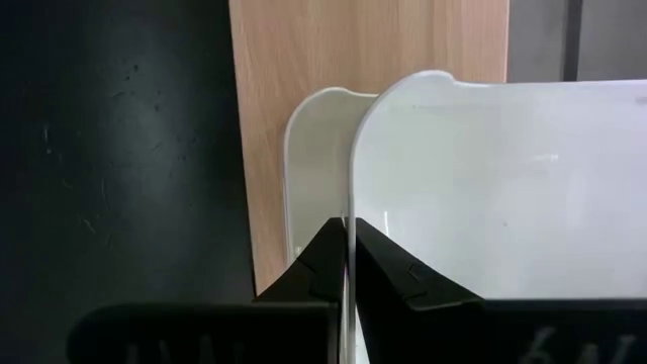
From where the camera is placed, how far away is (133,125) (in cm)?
23.2

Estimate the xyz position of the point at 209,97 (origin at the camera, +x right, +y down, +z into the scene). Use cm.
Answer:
(-8.1, -6.0, 24.1)

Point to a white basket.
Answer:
(485, 192)

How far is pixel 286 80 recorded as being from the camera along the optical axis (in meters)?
0.209

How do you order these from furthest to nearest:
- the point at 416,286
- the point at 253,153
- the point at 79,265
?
the point at 79,265
the point at 253,153
the point at 416,286

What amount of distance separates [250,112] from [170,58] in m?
0.079

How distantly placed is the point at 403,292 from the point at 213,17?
0.237m

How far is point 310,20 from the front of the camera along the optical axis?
0.680 feet

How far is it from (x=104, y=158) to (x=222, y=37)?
0.118 metres

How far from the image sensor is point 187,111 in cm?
23.9

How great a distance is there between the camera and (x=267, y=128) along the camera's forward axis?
210 millimetres

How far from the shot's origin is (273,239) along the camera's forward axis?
22.2cm

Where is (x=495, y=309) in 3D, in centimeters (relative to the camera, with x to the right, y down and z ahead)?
(1.9, 1.4, 3.7)

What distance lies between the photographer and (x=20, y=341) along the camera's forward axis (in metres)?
0.235

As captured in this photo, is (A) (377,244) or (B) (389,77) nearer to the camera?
(A) (377,244)

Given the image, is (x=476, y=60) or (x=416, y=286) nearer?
(x=416, y=286)

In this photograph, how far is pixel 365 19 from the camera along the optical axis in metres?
0.217

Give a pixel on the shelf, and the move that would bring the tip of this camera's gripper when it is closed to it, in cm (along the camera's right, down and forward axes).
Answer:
(302, 61), offset (-2.2, -9.4, 10.0)

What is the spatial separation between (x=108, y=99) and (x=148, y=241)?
0.104 metres
